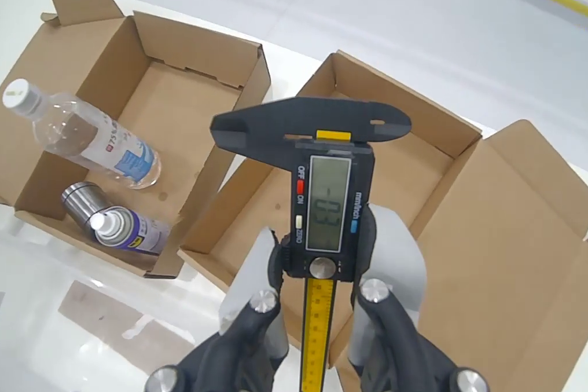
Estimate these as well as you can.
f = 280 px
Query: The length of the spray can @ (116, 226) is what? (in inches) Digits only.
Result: 3.3
